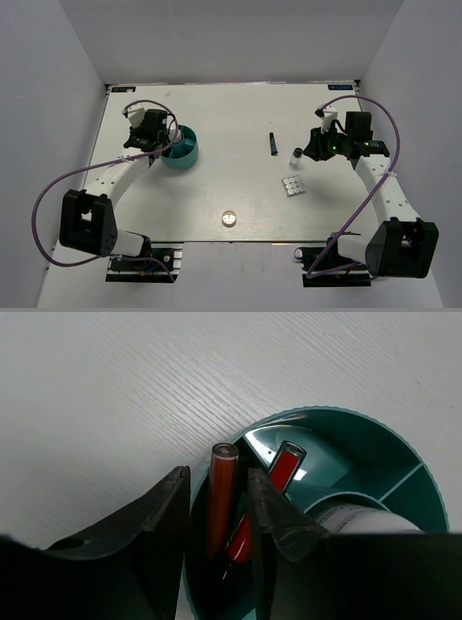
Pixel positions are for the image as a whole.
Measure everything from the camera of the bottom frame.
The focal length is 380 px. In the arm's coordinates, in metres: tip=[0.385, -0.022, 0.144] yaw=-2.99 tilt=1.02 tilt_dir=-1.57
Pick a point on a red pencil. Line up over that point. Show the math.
Red pencil: pixel (220, 499)
Going straight down, the gripper lands at: (205, 477)
Offset right in the image: about 0.009 m
Offset up in the image: about -0.010 m
Image right, in the arm's axes = (cos(yaw), sin(yaw)) = (cos(-2.99), sin(-2.99)) = (-0.989, -0.151)
Image up, in the arm's axes = (-sin(yaw), cos(yaw)) = (0.151, -0.989)
Move = offset right * image right + offset up * image up = 0.009 * (-0.989, -0.151) + (-0.010) * (0.151, -0.989) = (-0.010, 0.009) m
New position = tip + move = (0.385, -0.022) + (-0.010, 0.009) = (0.375, -0.013) m
Length of the move = sqrt((-0.010)^2 + 0.009^2) = 0.013 m
Already lined up (within 0.02 m)? 0.013 < 0.02, so yes
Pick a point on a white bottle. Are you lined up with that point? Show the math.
White bottle: pixel (367, 520)
Going straight down, the gripper lands at: (205, 477)
Offset right in the image: about 0.060 m
Offset up in the image: about -0.017 m
Image right, in the arm's axes = (cos(yaw), sin(yaw)) = (cos(-2.99), sin(-2.99)) = (-0.989, -0.151)
Image up, in the arm's axes = (-sin(yaw), cos(yaw)) = (0.151, -0.989)
Move = offset right * image right + offset up * image up = 0.060 * (-0.989, -0.151) + (-0.017) * (0.151, -0.989) = (-0.062, 0.008) m
New position = tip + move = (0.385, -0.022) + (-0.062, 0.008) = (0.323, -0.014) m
Length of the move = sqrt((-0.062)^2 + 0.008^2) = 0.063 m
Lined up (within 0.02 m)? 0.063 >= 0.02, so no
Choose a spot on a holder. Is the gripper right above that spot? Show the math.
Holder: pixel (382, 452)
Going straight down, the gripper lands at: (205, 477)
Offset right in the image: about 0.111 m
Offset up in the image: about 0.015 m
Image right, in the arm's axes = (cos(yaw), sin(yaw)) = (cos(-2.99), sin(-2.99)) = (-0.989, -0.151)
Image up, in the arm's axes = (-sin(yaw), cos(yaw)) = (0.151, -0.989)
Move = offset right * image right + offset up * image up = 0.111 * (-0.989, -0.151) + 0.015 * (0.151, -0.989) = (-0.108, -0.032) m
New position = tip + move = (0.385, -0.022) + (-0.108, -0.032) = (0.277, -0.054) m
Length of the move = sqrt((-0.108)^2 + (-0.032)^2) = 0.113 m
Lined up (within 0.02 m)? 0.113 >= 0.02, so no
